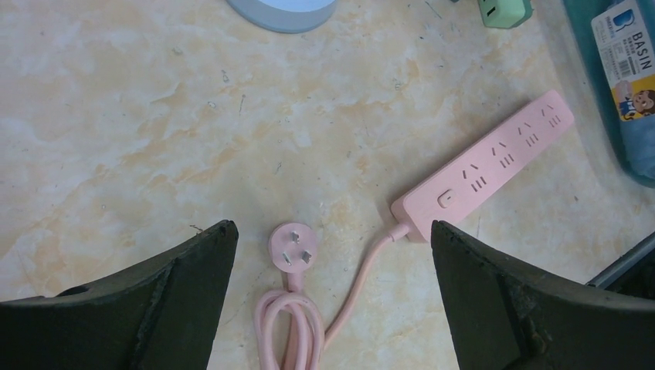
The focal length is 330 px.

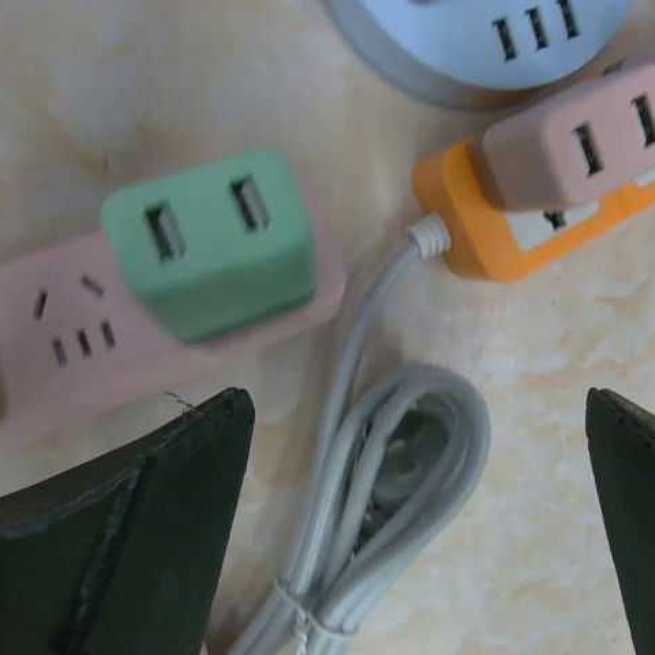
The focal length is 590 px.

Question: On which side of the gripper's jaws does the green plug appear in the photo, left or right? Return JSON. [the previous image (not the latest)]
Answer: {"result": "right"}

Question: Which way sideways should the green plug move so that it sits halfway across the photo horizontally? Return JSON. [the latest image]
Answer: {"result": "right"}

